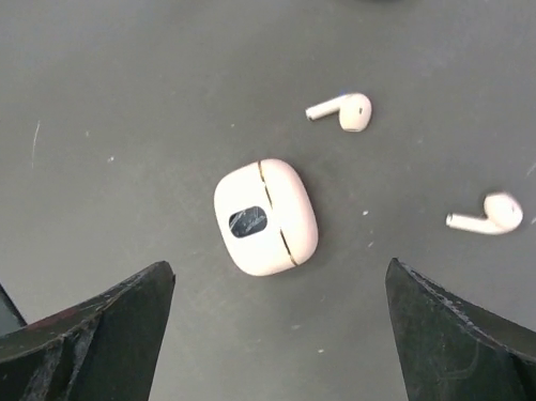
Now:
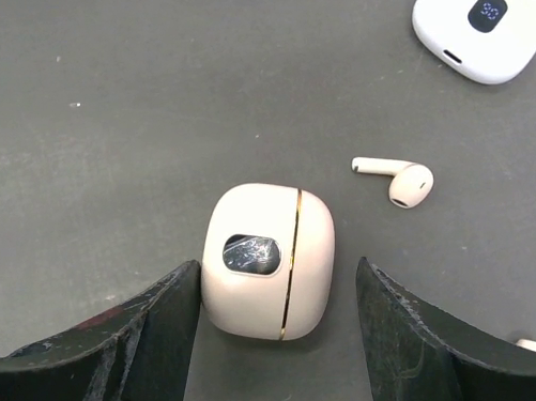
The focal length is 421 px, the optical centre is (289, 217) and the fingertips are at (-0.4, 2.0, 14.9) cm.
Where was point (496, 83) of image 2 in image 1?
out of view
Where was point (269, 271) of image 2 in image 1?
[263, 227]
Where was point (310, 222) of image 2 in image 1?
[276, 182]
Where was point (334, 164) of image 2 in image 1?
[294, 120]
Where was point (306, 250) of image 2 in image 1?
[282, 202]
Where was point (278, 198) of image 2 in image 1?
[248, 175]
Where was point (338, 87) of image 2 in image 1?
[276, 57]
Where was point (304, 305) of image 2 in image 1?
[299, 238]
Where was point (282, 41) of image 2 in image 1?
[223, 42]
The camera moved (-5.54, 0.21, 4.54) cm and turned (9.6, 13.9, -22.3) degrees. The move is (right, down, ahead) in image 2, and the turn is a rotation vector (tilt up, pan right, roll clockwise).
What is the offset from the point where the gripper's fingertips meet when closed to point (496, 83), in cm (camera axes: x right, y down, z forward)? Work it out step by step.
In image 1: out of view, so can't triangulate
Depth: about 18.6 cm
Right of the camera: about 9.3 cm
Down from the camera: about -6.0 cm
From the fingertips = (right, down, depth) - fingertips = (9.3, -6.0, 18.6) - (-0.4, 2.0, 14.9) = (9.7, -8.0, 3.7) cm
Would closing now pinch that exact spot? no
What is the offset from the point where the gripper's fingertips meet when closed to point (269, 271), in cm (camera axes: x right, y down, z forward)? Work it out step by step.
In image 1: (263, 227)
Lens distortion: small
Without the rotation = (263, 227) rotated by (-9.6, -13.9, 22.3) degrees = (142, 267)
Shift in x = 142 - 269 = -127 px
Pixels from centre = 142 - 289 = -147 px
Depth = (focal length * move right - pixels from centre * move ahead) / shift = (421 * (-5.54) - (-147) * 4.54) / (-127) = (-2332.34 - (-667.38)) / (-127) = -1664.96 / (-127) = 13.1 cm
Right of the camera = (x - centre x) * depth / focal length = (269 - 289) * 13.1 / 421 = -0.6 cm
Down from the camera = (y - centre y) * depth / focal length = (271 - 217) * 13.1 / 421 = 1.7 cm
From the fingertips = (right, down, depth) - fingertips = (-0.6, 1.7, 13.1) - (-0.4, 2.0, 14.9) = (-0.2, -0.3, -1.8) cm
Would closing now pinch that exact spot? maybe
